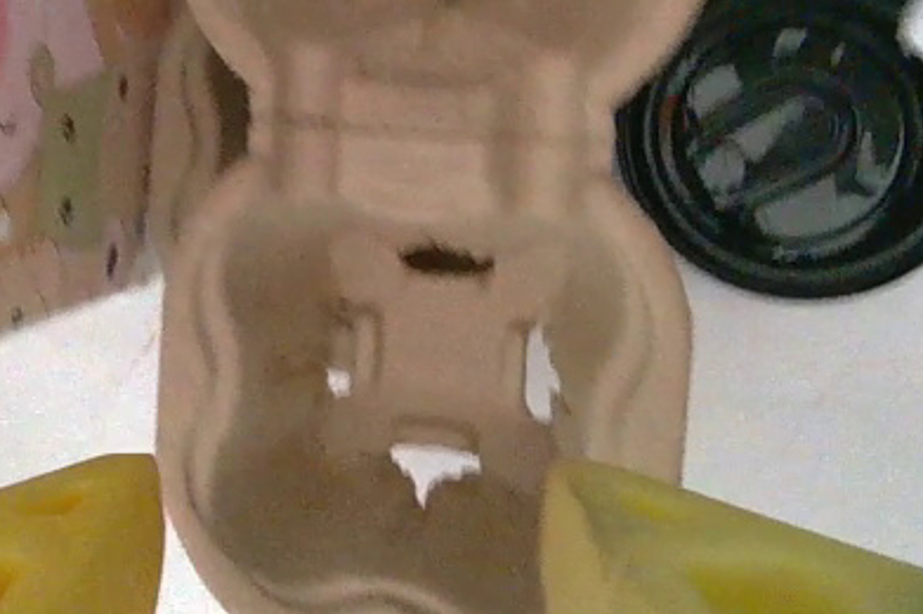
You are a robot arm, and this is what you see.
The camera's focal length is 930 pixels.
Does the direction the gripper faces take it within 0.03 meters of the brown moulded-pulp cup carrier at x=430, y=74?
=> yes
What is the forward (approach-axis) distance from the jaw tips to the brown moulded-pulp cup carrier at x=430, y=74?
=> 10.9 centimeters
